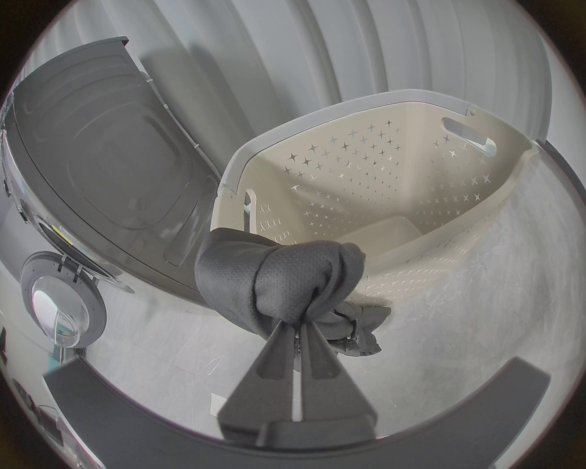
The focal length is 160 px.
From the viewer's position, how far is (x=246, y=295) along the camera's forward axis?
7.4cm

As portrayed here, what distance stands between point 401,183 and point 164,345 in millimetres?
1042

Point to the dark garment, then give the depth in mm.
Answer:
(275, 275), 72 mm

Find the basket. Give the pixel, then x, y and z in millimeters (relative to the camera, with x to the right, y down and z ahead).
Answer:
(390, 165), at (221, -156, 309)

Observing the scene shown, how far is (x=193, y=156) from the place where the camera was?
1.267 ft

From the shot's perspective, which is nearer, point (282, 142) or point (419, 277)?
point (419, 277)

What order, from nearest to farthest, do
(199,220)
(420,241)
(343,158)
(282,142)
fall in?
1. (420,241)
2. (282,142)
3. (343,158)
4. (199,220)

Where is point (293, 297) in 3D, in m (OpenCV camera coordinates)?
(0.000, 0.029, 0.069)

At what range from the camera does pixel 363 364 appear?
272 mm

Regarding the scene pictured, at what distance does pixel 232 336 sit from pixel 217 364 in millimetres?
110

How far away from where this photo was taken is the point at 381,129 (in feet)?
0.819

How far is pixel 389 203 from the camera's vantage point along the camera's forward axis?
0.397 m

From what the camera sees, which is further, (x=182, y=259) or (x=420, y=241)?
(x=182, y=259)

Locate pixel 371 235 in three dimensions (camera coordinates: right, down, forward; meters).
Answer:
(0.233, 0.005, 0.444)

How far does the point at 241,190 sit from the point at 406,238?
44.0 cm

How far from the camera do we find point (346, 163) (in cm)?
29.9

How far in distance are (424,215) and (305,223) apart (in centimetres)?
31.4

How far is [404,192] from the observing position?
1.179 ft

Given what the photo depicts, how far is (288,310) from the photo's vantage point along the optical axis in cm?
7.0
